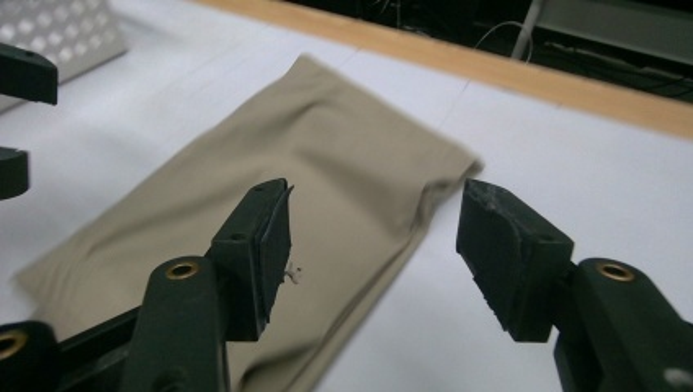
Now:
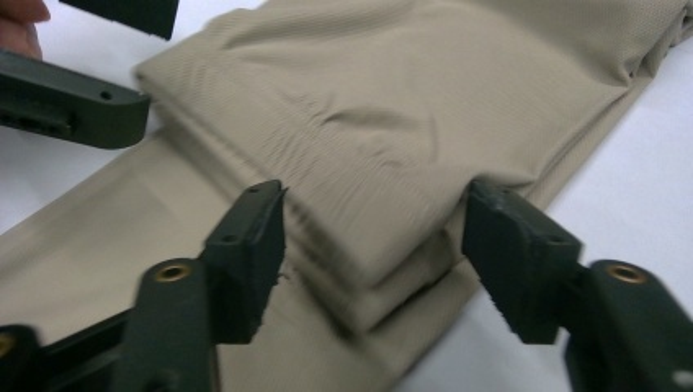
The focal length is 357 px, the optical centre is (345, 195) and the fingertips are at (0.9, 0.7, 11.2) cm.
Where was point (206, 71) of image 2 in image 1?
[68, 283]
